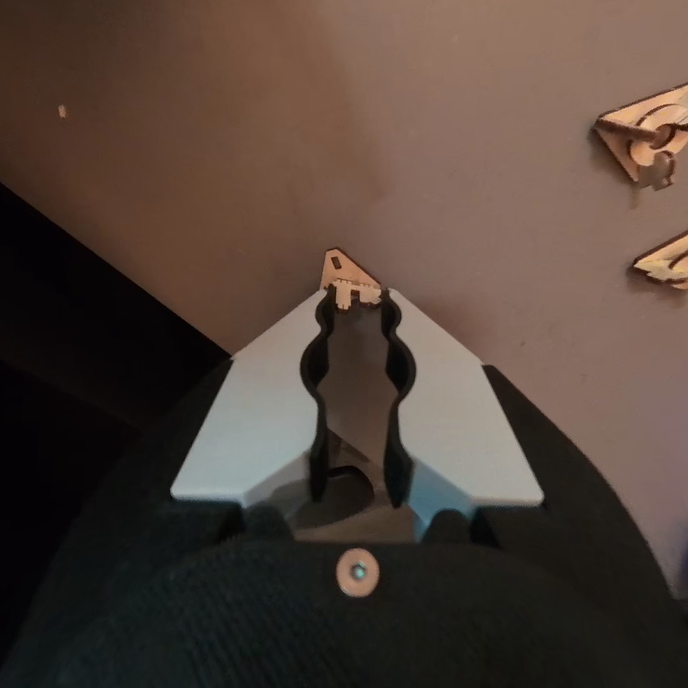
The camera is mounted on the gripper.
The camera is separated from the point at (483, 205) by 14 centimeters.
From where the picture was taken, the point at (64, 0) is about 10 centimeters away.
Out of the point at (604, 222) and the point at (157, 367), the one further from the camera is the point at (157, 367).
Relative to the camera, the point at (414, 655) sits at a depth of 4 centimeters.
